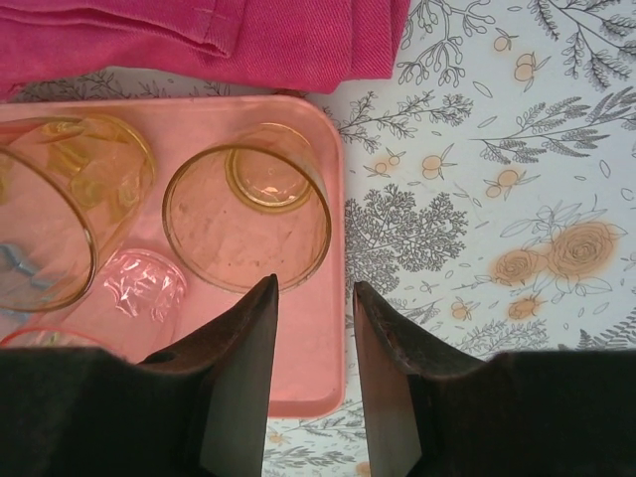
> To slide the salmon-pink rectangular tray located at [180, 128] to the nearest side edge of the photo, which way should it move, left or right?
left
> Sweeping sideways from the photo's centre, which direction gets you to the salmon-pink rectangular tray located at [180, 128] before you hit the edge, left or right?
left
